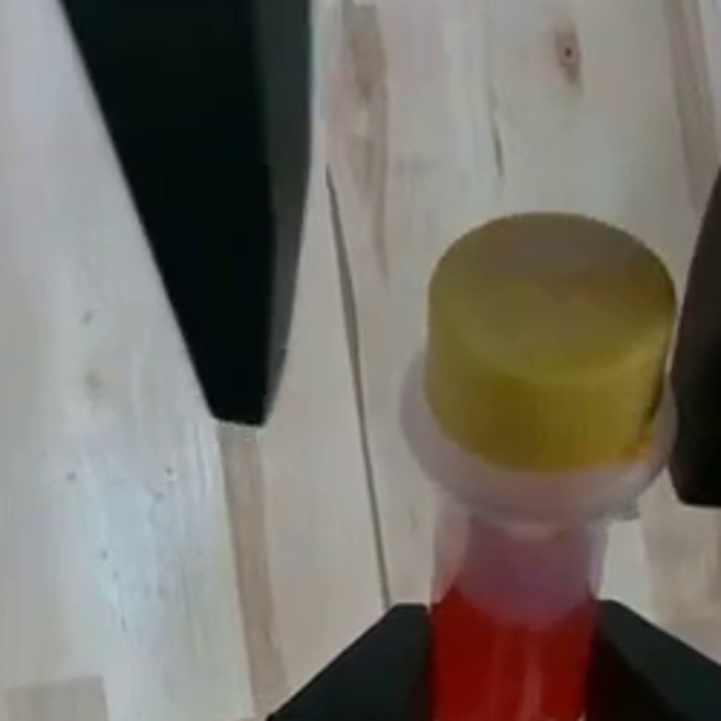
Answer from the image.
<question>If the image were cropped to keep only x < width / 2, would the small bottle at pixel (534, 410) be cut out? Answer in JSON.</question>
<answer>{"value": "yes"}</answer>
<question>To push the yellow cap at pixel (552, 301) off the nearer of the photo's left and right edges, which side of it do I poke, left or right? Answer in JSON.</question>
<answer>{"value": "left"}</answer>
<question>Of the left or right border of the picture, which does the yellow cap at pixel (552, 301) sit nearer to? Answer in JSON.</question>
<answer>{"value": "right"}</answer>
